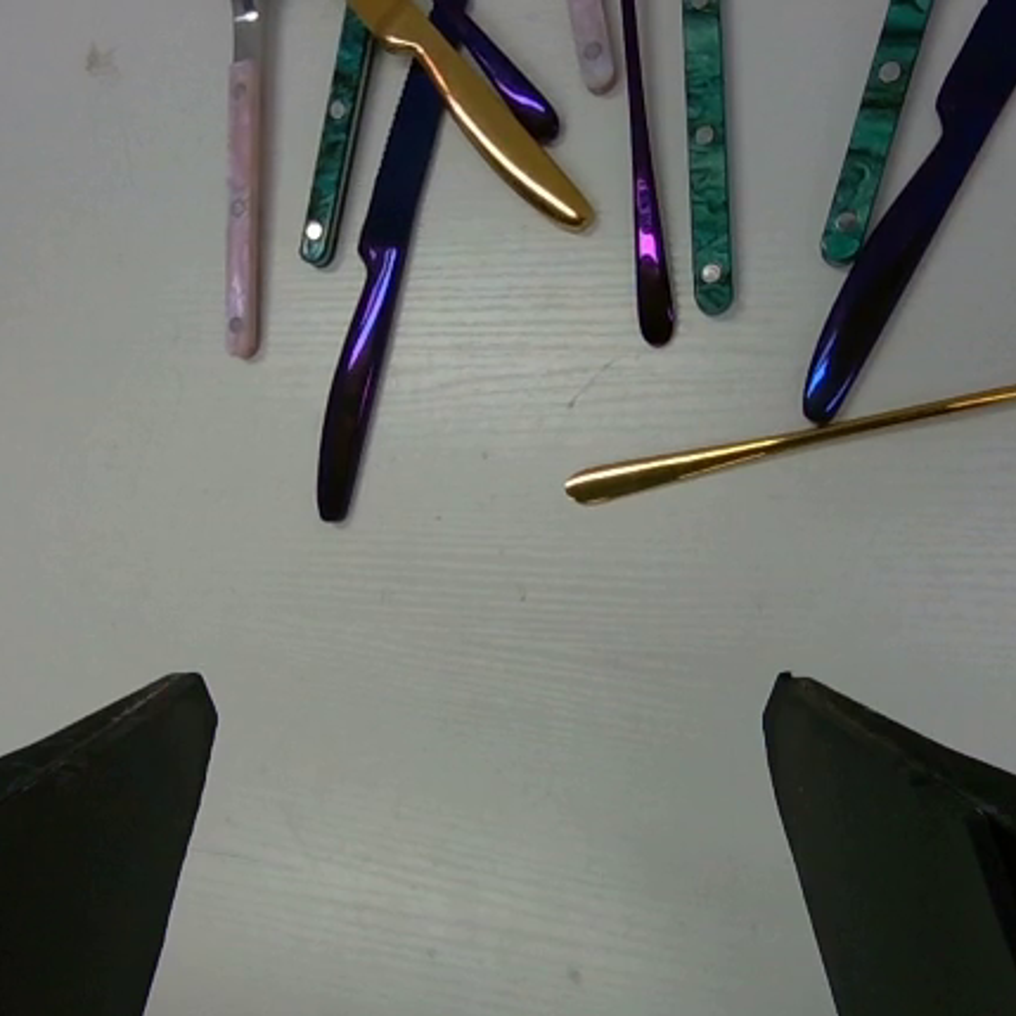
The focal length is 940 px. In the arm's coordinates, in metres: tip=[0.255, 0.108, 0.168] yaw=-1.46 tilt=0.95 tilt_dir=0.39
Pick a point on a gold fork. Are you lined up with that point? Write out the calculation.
Gold fork: at (870, 427)
Where the gripper would land if lowered vertically: (676, 648)
Offset right in the picture ~ 0.060 m
Offset up in the picture ~ 0.069 m
Picture right, in the arm's axes = (cos(yaw), sin(yaw)) = (cos(-1.46), sin(-1.46)) = (0.111, -0.994)
Picture up, in the arm's axes = (-sin(yaw), cos(yaw)) = (0.994, 0.111)
Move = offset right * picture right + offset up * picture up = 0.060 * (0.111, -0.994) + 0.069 * (0.994, 0.111) = (0.075, -0.052) m
New position = tip + move = (0.255, 0.108) + (0.075, -0.052) = (0.330, 0.056) m
Distance to move = sqrt(0.075**2 + (-0.052)**2) = 0.091 m
Lined up (within 0.02 m)? 0.091 >= 0.02, so no
